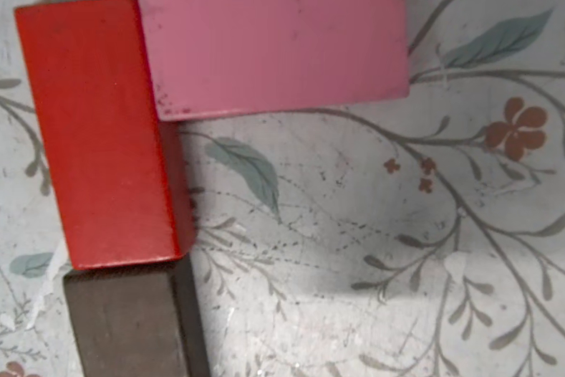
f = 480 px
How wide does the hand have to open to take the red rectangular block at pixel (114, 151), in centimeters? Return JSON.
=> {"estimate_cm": 2.9}
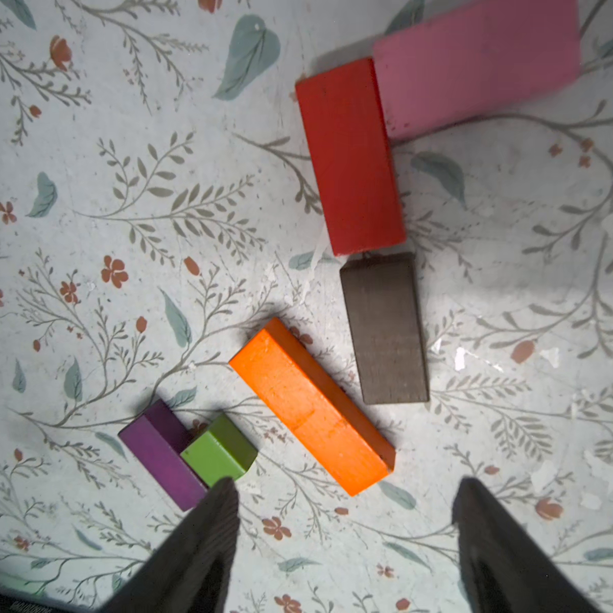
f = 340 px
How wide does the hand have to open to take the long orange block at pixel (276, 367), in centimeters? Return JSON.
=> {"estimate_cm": 3.1}
